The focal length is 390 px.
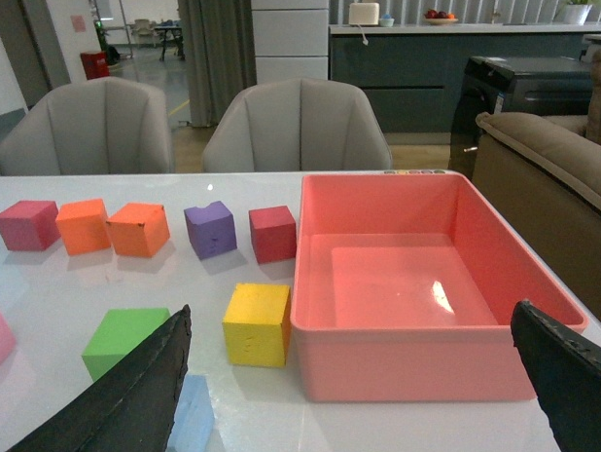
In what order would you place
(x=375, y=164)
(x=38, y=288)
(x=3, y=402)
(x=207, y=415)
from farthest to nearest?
(x=375, y=164) > (x=38, y=288) > (x=3, y=402) > (x=207, y=415)

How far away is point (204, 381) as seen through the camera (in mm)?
323

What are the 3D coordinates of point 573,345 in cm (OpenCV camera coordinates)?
(5.6, 2.5, 7.9)

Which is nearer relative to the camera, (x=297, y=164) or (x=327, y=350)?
(x=327, y=350)

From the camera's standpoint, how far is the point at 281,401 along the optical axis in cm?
37.5

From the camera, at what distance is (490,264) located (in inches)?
18.88

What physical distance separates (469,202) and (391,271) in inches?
5.92

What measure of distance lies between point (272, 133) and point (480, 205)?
26.48 inches

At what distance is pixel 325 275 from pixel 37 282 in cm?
40.7

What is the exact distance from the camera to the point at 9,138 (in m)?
1.025

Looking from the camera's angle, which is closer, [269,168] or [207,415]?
[207,415]

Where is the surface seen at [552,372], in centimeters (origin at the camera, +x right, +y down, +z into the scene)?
(5.5, 3.2, 8.3)

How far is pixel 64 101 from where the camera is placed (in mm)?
1036

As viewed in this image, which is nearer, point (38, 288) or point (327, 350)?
point (327, 350)

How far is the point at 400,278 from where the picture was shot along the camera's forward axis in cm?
53.5

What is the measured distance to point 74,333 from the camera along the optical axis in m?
0.458

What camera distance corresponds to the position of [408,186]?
0.595 metres

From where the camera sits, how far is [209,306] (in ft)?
1.633

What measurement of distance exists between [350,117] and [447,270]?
604 mm

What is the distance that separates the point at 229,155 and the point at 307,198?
1.618ft

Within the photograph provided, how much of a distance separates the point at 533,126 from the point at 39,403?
1616 millimetres

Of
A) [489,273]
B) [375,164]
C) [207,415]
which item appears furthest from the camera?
[375,164]

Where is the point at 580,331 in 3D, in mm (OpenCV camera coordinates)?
(227, 86, 309)
